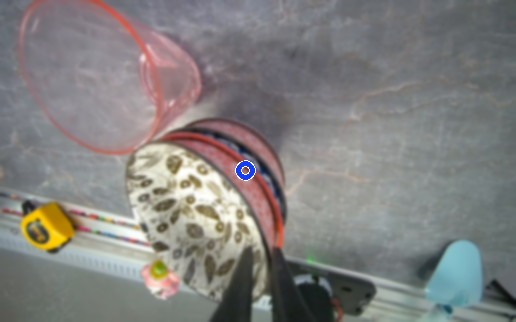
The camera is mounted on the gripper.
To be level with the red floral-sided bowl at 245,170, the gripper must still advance 1 inch.
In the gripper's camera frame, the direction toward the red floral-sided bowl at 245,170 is up.
